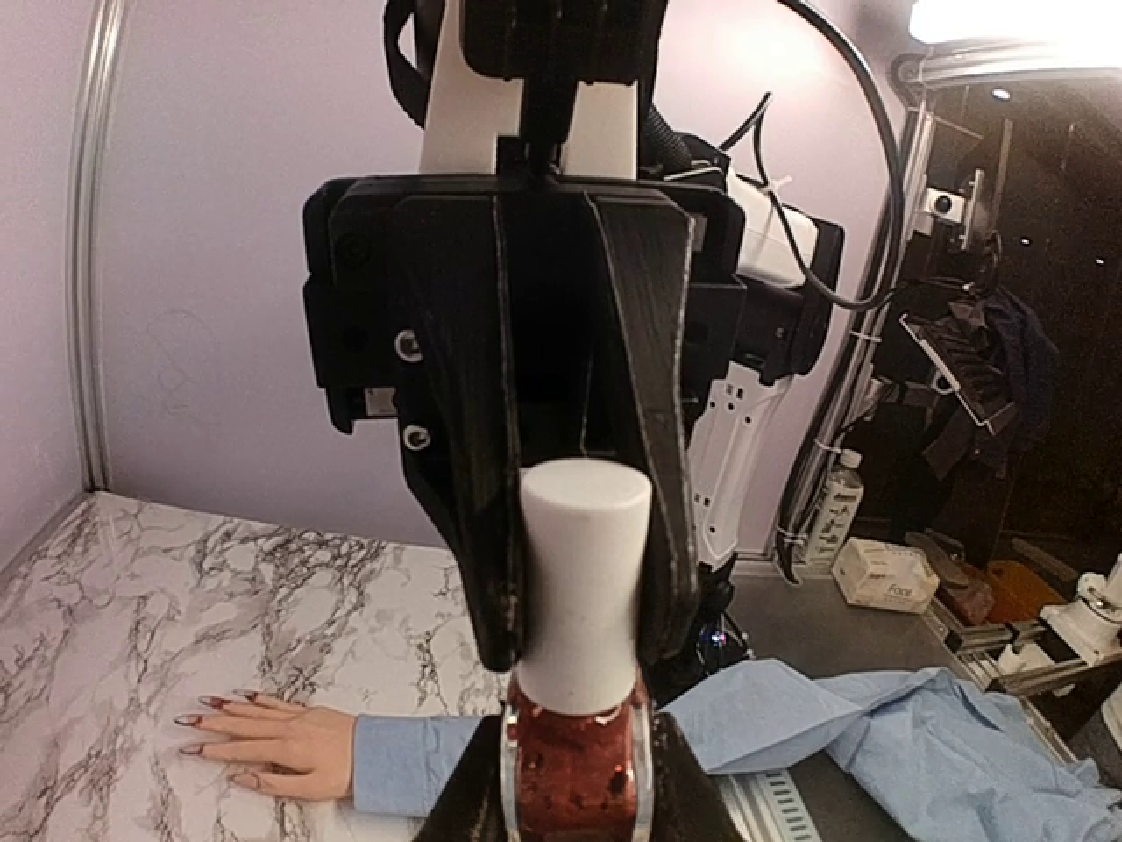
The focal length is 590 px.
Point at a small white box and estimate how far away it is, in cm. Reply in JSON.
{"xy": [889, 577], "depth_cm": 75.5}
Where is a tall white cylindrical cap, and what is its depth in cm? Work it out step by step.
Pixel: (586, 507)
Opposite edges: (529, 586), (637, 589)
Span in the image = sqrt((637 - 529)**2 + (589 - 586)**2) = 108 px
Physical span ~ 1.3 cm
Depth = focal length * physical span / span in the image = 590 * 1.3 / 108 = 7.1 cm
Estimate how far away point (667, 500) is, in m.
0.07
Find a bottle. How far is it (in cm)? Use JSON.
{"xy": [844, 490], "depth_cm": 82.2}
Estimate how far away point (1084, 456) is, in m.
2.90
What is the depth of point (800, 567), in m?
0.85
